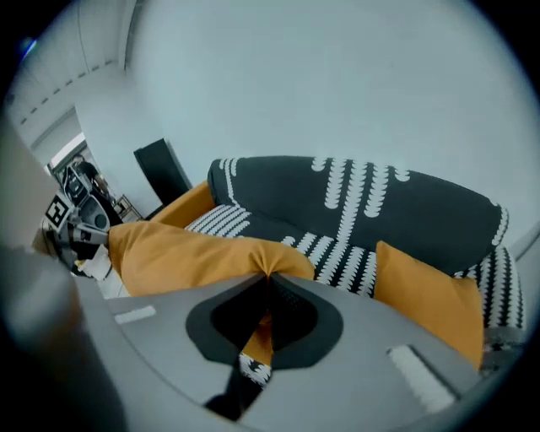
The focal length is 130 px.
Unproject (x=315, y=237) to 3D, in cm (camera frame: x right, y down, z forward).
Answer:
(18.8, 10.1, 50.0)

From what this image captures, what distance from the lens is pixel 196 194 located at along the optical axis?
31.77 inches

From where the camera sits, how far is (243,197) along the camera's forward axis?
0.714m

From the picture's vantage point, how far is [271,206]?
1.990 feet

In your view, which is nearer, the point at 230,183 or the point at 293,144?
the point at 293,144

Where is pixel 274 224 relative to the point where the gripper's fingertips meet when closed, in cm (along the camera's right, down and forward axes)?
(3.3, 0.1, 50.5)

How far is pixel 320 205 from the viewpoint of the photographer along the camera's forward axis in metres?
0.440

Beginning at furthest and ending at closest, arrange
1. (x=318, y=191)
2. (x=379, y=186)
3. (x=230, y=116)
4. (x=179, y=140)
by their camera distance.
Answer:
(x=179, y=140)
(x=230, y=116)
(x=318, y=191)
(x=379, y=186)

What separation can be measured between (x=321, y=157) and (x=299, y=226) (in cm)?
29.8

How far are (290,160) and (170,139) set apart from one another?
154.8 cm

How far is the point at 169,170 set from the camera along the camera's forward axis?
130.8cm

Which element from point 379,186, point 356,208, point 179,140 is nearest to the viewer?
point 379,186

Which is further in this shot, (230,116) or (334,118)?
(230,116)

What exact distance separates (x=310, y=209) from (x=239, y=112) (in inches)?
21.37

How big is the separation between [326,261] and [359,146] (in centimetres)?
39.0

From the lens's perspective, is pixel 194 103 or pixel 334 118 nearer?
pixel 334 118

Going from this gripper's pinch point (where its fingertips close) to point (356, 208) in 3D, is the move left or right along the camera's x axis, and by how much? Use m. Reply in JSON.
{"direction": "right", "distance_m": 0.282}

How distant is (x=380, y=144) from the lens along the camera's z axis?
0.277 metres

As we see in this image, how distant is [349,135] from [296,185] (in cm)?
24.9

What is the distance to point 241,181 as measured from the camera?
2.191 feet

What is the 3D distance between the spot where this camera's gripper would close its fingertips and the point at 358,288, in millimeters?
368

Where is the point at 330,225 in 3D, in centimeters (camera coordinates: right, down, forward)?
(22.8, 4.8, 44.8)

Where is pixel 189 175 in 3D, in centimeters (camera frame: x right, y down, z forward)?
(-101.8, -48.3, 143.6)

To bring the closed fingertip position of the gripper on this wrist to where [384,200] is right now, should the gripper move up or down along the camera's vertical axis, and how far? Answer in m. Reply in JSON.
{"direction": "up", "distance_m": 0.089}

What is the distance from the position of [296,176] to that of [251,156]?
299mm

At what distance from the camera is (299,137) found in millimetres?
425

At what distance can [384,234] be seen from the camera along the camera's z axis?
0.323 m
